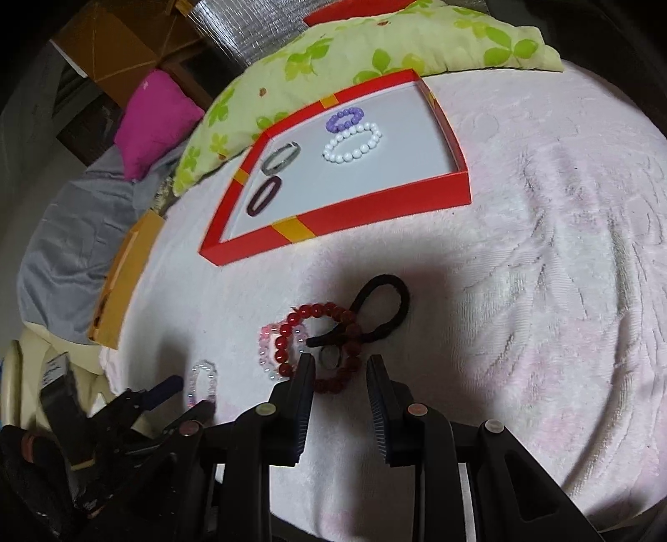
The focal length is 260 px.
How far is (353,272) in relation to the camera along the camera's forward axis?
0.577ft

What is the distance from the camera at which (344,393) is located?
144 mm

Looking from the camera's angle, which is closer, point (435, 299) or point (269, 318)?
point (435, 299)

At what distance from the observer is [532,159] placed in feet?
0.473

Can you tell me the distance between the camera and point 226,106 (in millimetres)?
395

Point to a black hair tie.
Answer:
(389, 287)

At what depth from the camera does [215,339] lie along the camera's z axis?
224 millimetres

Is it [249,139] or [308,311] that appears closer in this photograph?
[308,311]

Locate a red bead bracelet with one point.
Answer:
[291,322]

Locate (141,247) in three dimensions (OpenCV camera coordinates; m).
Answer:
(-0.486, -0.117, 0.489)

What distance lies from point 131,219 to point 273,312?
80.0 centimetres

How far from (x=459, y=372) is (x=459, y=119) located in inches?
9.66

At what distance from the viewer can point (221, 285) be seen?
254 millimetres

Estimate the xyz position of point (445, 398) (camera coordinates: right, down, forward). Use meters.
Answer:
(0.056, 0.053, 0.116)

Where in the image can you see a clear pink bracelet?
(264, 346)

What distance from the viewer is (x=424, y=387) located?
124 millimetres

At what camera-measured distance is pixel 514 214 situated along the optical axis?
0.443ft

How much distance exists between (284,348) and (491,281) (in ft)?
0.447

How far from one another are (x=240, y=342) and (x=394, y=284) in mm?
136

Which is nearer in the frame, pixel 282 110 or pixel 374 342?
pixel 374 342
